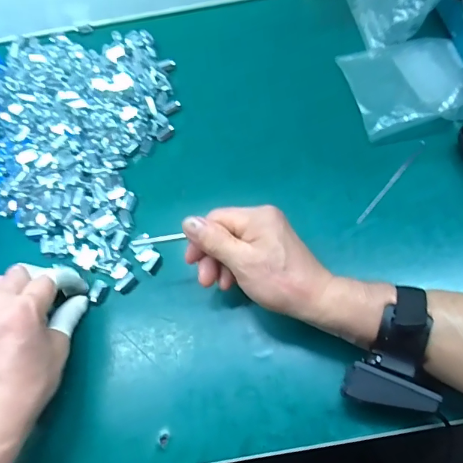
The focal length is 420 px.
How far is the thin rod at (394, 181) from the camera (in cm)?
43.8
